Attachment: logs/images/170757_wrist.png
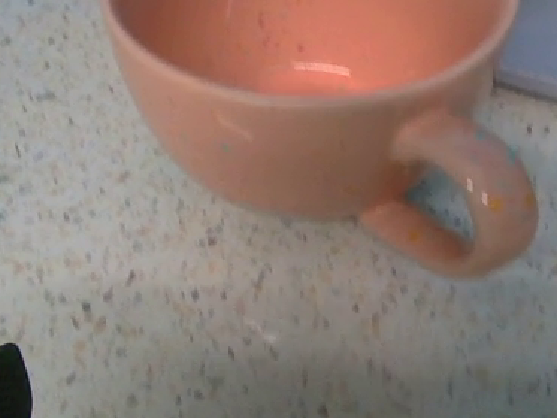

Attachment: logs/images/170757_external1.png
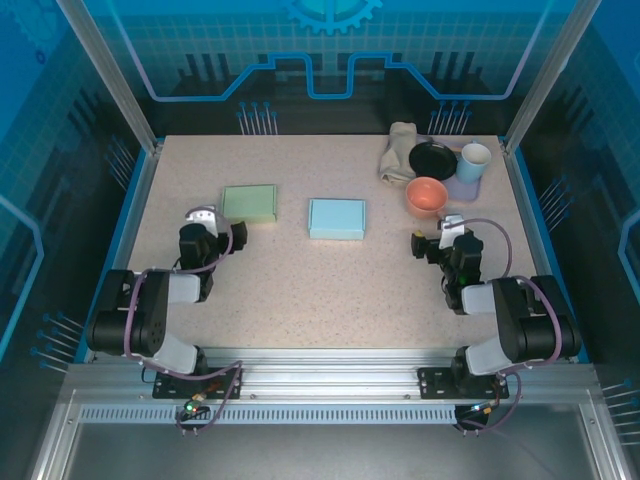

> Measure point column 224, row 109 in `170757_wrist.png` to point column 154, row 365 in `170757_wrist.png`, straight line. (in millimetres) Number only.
82
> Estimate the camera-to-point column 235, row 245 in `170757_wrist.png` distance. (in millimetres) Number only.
195
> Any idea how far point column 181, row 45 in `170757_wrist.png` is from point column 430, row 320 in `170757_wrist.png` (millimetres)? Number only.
119
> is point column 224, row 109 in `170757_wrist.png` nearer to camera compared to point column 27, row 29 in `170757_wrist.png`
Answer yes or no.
Yes.
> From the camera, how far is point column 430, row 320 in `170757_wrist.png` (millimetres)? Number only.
177
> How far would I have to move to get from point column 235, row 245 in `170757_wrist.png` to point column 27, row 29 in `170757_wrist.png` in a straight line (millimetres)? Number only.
159
